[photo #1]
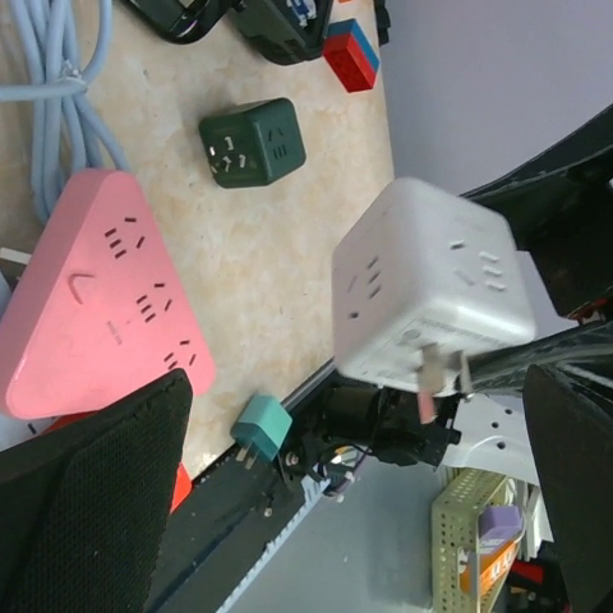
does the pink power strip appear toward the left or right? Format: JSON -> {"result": "left"}
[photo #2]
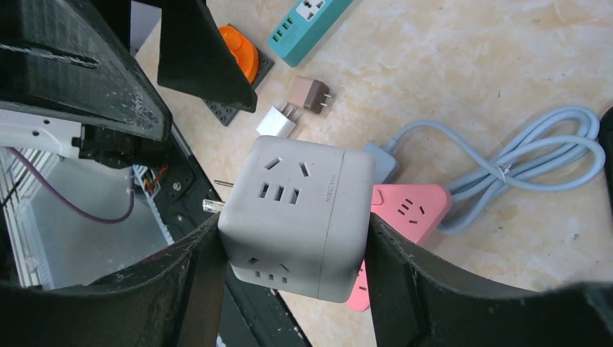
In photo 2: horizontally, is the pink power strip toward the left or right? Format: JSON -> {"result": "right"}
